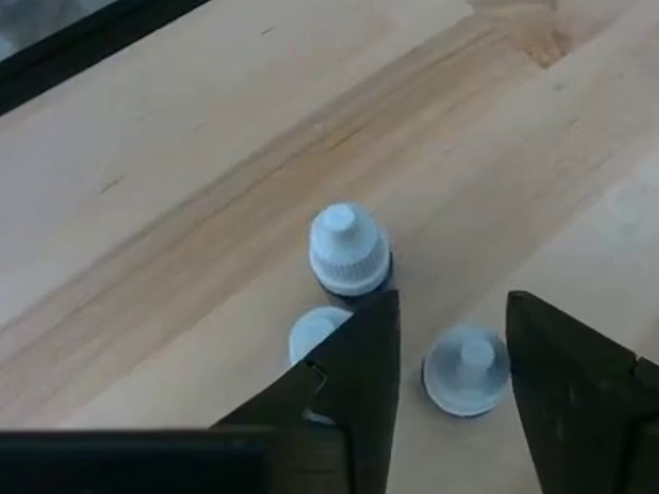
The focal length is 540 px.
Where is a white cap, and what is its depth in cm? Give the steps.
Location: (347, 238)
Edge pixels: (309, 250), (390, 250)
Apparent size = 390 − 309 = 81 px
Physical size ≈ 1.7 cm
Depth = focal length × physical size / apparent size = 540 × 1.7 / 81 = 11.3 cm
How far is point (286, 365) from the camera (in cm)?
13.8
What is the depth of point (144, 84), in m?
0.172
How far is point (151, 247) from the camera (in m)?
0.150
